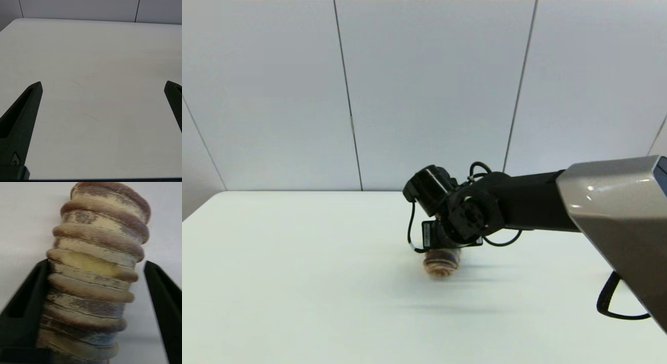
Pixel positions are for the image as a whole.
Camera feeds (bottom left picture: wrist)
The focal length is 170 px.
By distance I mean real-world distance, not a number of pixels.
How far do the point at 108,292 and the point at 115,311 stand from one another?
0.014m

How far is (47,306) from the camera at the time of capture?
107mm

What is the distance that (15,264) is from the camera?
168 millimetres

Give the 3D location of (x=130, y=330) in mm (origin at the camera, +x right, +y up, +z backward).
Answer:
(40, -60, -178)

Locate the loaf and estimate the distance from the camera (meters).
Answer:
[93,283], 0.105 meters

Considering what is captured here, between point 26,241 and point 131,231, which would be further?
point 26,241

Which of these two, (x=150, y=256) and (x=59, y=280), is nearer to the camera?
(x=59, y=280)

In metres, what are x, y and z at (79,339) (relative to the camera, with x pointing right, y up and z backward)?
(-0.007, -0.040, -0.100)

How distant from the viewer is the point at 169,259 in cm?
18.4

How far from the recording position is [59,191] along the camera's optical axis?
0.173m

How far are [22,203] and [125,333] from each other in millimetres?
170

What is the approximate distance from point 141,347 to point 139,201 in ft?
0.464

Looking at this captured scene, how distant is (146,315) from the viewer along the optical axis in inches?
7.10

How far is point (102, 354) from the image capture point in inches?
4.03

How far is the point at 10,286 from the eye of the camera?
0.547 ft

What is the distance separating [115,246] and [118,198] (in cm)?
3.3

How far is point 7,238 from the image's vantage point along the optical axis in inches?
6.59
